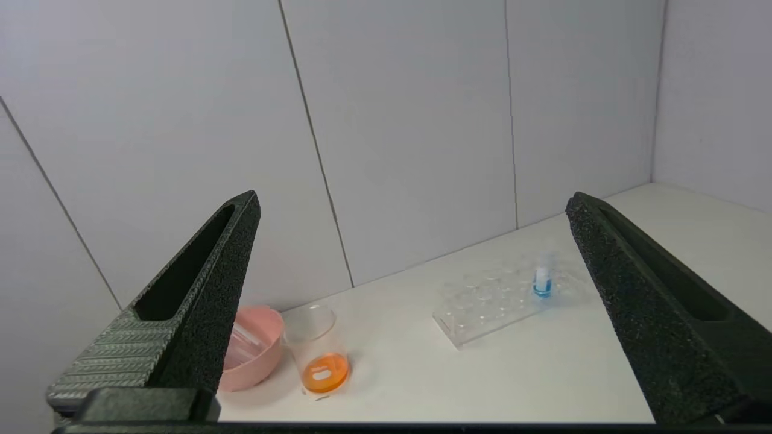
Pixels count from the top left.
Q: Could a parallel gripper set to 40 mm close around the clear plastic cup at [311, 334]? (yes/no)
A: no
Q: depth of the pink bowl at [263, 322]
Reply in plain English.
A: It's 666 mm away.
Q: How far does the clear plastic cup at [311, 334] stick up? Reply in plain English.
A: It stands 32 mm high.
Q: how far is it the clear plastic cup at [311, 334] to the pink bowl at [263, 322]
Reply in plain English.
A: My estimate is 86 mm.
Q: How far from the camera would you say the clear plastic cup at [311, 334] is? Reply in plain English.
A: The clear plastic cup at [311, 334] sits about 658 mm away.
